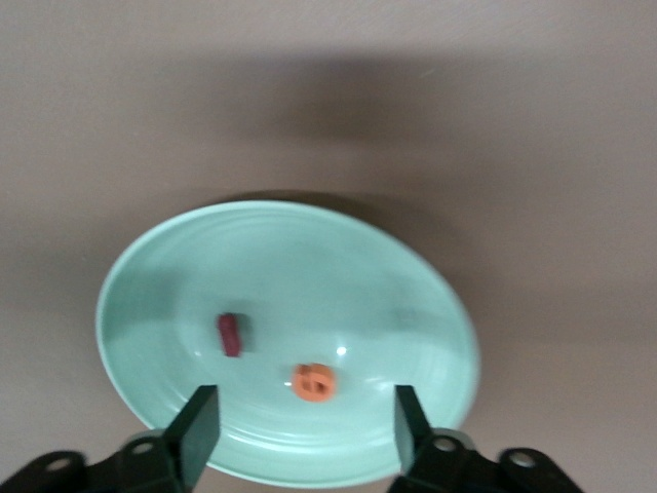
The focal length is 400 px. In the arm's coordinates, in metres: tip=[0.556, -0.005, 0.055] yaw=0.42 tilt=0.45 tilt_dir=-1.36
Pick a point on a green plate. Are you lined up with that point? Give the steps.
Green plate: pixel (324, 290)
Where the gripper would land: (321, 314)
Error right in the picture ≈ 0.002 m
Error up in the picture ≈ 0.016 m
Picture right, in the arm's axes = (cos(yaw), sin(yaw)) = (cos(0.42), sin(0.42)) = (0.913, 0.408)
Picture up, in the arm's axes = (-sin(yaw), cos(yaw)) = (-0.408, 0.913)
Move = error right · picture right + error up · picture up = 0.002 · (0.913, 0.408) + 0.016 · (-0.408, 0.913) = (-0.005, 0.015) m
Goal = tip + move = (0.556, -0.005) + (-0.005, 0.015) = (0.551, 0.010) m
Distance to move = √((-0.005)² + 0.015²) = 0.016 m
Lined up (within 0.02 m)? 0.016 < 0.02, so yes
